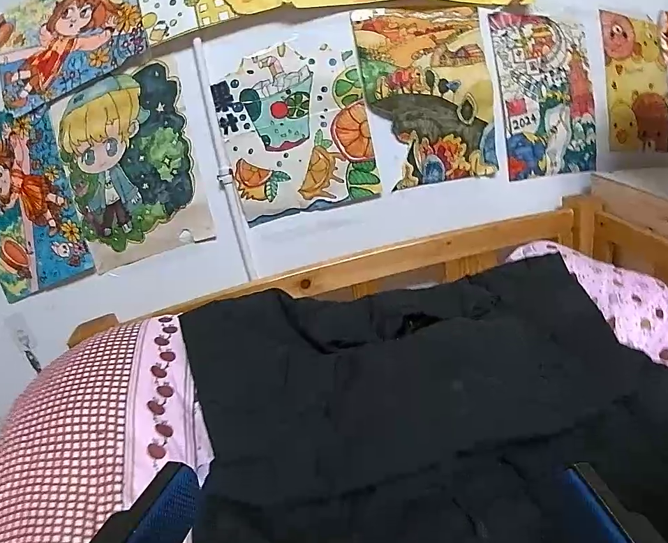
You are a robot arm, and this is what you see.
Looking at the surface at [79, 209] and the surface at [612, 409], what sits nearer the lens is the surface at [612, 409].
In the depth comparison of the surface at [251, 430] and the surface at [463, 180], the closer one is the surface at [251, 430].
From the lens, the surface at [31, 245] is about 72 cm away.
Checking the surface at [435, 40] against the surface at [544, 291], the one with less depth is the surface at [544, 291].
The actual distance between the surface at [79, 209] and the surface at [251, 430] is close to 60 cm.
